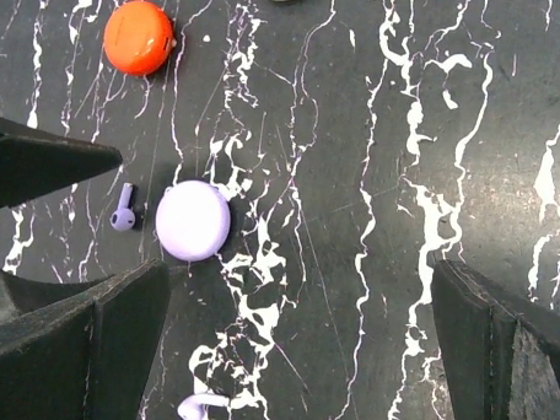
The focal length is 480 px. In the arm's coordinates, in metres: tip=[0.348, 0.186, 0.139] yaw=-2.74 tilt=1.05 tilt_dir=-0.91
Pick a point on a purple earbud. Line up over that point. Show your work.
Purple earbud: pixel (122, 220)
Going straight down, the gripper lands at: (398, 267)
Error right in the image ≈ -0.181 m
Error up in the image ≈ 0.031 m
Image right, in the arm's axes = (cos(yaw), sin(yaw)) = (cos(-2.74), sin(-2.74)) = (-0.920, -0.391)
Image up, in the arm's axes = (-sin(yaw), cos(yaw)) = (0.391, -0.920)
Move = error right × image right + error up × image up = -0.181 × (-0.920, -0.391) + 0.031 × (0.391, -0.920) = (0.179, 0.042) m
Target = tip + move = (0.348, 0.186) + (0.179, 0.042) = (0.527, 0.228) m
Distance to move = √(0.179² + 0.042²) = 0.184 m
Lined up to begin with (within 0.02 m)? 0.184 ≥ 0.02, so no
